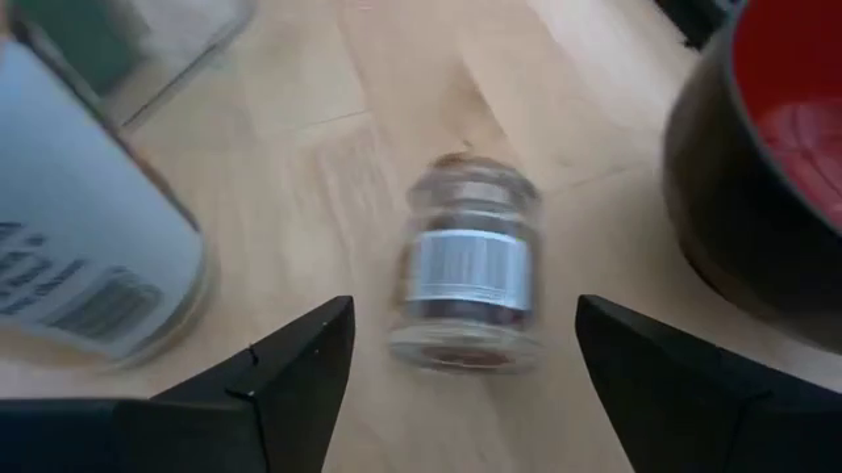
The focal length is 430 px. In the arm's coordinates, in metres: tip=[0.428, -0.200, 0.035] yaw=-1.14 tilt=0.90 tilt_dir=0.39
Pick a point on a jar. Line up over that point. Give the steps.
Jar: at (463, 333)
Going straight down, the gripper lands at: (464, 311)
Error right in the picture ≈ 0.000 m
Error up in the picture ≈ -0.004 m
Picture right, in the arm's axes = (cos(yaw), sin(yaw)) = (cos(-1.14), sin(-1.14)) = (0.418, -0.909)
Picture up, in the arm's axes = (-sin(yaw), cos(yaw)) = (0.909, 0.418)
Move = error right · picture right + error up · picture up = 0.000 · (0.418, -0.909) + (-0.004) · (0.909, 0.418) = (-0.004, -0.002) m
Target = tip + move = (0.428, -0.200) + (-0.004, -0.002) = (0.424, -0.202) m
Length of the move = √((-0.004)² + (-0.002)²) = 0.004 m
Lined up already (within 0.02 m)? 0.004 < 0.02, so yes
